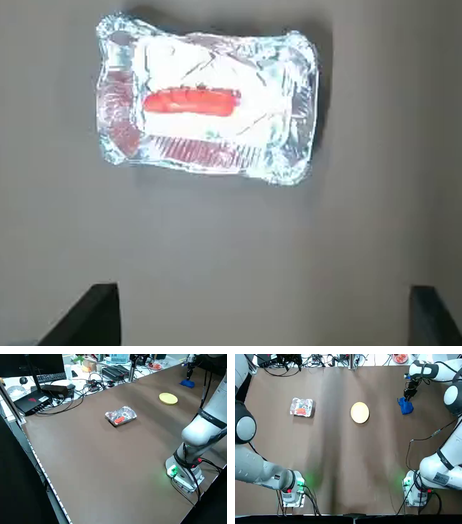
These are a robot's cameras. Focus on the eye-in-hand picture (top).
1. Where do I need to move, side to side and up and down, to be pointing at the aluminum foil pan seen at 209,101 (inches)?
3.5 in left; 1.5 in up
2. Find the depth of the aluminum foil pan seen at 209,101. Measure in inches.
20.6 in
